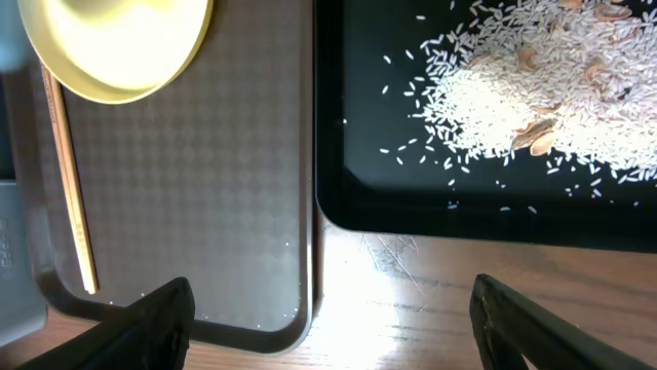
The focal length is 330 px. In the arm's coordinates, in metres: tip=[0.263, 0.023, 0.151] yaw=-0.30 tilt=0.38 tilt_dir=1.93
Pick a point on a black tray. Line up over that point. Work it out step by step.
Black tray: pixel (382, 196)
Where the gripper would land: (378, 203)
Offset right in the picture ≈ 0.003 m
Offset up in the picture ≈ 0.005 m
Picture right, in the arm's axes = (cos(yaw), sin(yaw)) = (cos(-0.30), sin(-0.30)) = (0.955, -0.296)
Picture up, in the arm's axes = (-sin(yaw), cos(yaw)) = (0.296, 0.955)
Move = offset right × picture right + offset up × picture up = 0.003 × (0.955, -0.296) + 0.005 × (0.296, 0.955) = (0.004, 0.004) m
Target = tip + move = (0.263, 0.023) + (0.004, 0.004) = (0.267, 0.027) m
Length of the move = √(0.004² + 0.004²) = 0.006 m
Lined up before moving (within 0.02 m)? 0.006 < 0.02, so yes
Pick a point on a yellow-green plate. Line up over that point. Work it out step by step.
Yellow-green plate: pixel (115, 45)
Where the gripper would land: (378, 203)
Offset right in the picture ≈ -0.228 m
Offset up in the picture ≈ 0.126 m
Picture right, in the arm's axes = (cos(yaw), sin(yaw)) = (cos(-0.30), sin(-0.30)) = (0.955, -0.296)
Picture up, in the arm's axes = (-sin(yaw), cos(yaw)) = (0.296, 0.955)
Move = offset right × picture right + offset up × picture up = -0.228 × (0.955, -0.296) + 0.126 × (0.296, 0.955) = (-0.180, 0.188) m
Target = tip + move = (0.263, 0.023) + (-0.180, 0.188) = (0.083, 0.211) m
Length of the move = √((-0.180)² + 0.188²) = 0.260 m
Lined up before moving (within 0.02 m)? 0.260 ≥ 0.02, so no
